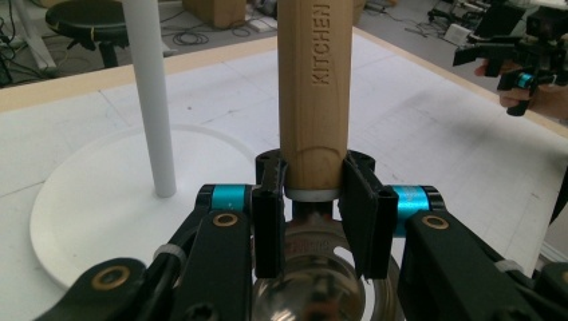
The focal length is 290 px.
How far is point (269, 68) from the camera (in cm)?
51.9
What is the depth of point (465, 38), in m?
2.886
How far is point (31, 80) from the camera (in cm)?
134.7
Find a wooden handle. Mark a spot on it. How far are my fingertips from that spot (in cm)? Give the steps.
Where the fingertips would meet: at (309, 179), depth ~ 11.4 cm
Wooden handle: at (314, 20), depth ~ 8.9 cm
Forward = object depth - fingertip depth = 8.9 - 11.4 = -2.5 cm
Right of the fingertips ~ 0.0 cm
Down from the fingertips ~ -5.0 cm
Total distance = sqrt(forward**2 + right**2 + down**2) = sqrt((-2.5)**2 + 0.0**2 + (-5.0)**2) = 5.6 cm
